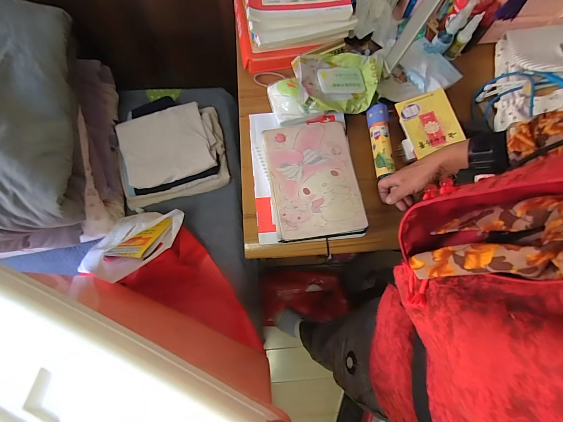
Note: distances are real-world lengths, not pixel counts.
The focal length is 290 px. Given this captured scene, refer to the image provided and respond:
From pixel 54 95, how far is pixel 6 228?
27.8 centimetres

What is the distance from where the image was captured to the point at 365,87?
0.64 m

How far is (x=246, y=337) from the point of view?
0.73 m

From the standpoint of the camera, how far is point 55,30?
58.7 centimetres

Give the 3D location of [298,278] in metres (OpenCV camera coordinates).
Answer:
(0.061, 0.262, 1.112)

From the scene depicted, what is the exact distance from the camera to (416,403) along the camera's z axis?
358mm

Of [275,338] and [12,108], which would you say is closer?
[12,108]

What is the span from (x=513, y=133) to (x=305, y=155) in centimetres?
33.0

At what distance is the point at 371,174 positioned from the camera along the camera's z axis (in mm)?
633

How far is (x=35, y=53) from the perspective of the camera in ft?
1.82

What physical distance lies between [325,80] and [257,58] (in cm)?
16.8

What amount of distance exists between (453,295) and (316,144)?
1.435 ft

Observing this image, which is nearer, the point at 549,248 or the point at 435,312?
the point at 549,248

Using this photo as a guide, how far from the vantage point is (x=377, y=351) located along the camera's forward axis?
40.6 centimetres

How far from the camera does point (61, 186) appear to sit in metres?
0.54

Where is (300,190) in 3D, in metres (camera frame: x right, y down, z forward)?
(0.036, -0.038, 0.585)

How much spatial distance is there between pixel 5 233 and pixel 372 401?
2.375 feet

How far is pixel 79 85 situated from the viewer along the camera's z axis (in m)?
0.77

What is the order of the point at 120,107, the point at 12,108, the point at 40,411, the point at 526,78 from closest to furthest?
the point at 40,411, the point at 12,108, the point at 526,78, the point at 120,107

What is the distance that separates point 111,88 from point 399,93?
0.80 m

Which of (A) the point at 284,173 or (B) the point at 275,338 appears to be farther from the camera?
(B) the point at 275,338

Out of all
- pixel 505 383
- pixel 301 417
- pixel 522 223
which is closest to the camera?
pixel 505 383

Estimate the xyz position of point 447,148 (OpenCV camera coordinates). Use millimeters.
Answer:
(274, -102, 502)
